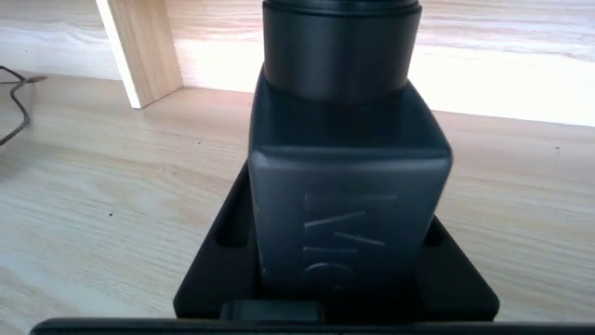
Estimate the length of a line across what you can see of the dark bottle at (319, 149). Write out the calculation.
Physical size ~ 3.7 cm
Endpoints: (249, 149), (450, 149)
Size in the image = 450 - 249 = 201 px
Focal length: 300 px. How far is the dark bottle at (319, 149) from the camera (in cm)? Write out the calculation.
Distance from the camera = focal length * physical size / size in the image = 300 * 3.7 / 201 = 5.5 cm
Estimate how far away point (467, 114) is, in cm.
37.8
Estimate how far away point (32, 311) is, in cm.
18.2
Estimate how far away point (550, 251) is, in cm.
20.2
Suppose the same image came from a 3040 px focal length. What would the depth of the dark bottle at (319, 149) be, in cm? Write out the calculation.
Distance from the camera = focal length * physical size / size in the image = 3040 * 3.7 / 201 = 56.0 cm
